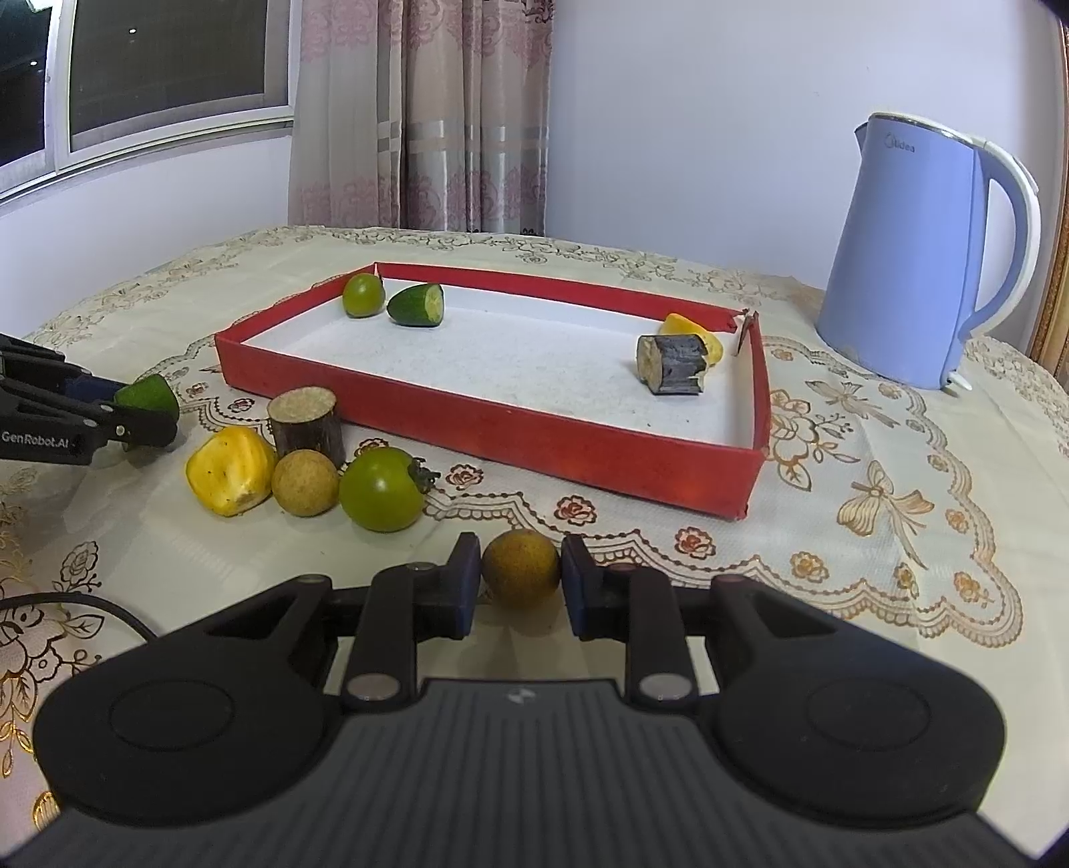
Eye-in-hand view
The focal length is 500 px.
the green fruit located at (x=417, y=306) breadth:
3.0 cm
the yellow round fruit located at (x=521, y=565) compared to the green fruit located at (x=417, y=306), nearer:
The yellow round fruit
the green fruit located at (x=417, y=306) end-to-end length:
4.2 cm
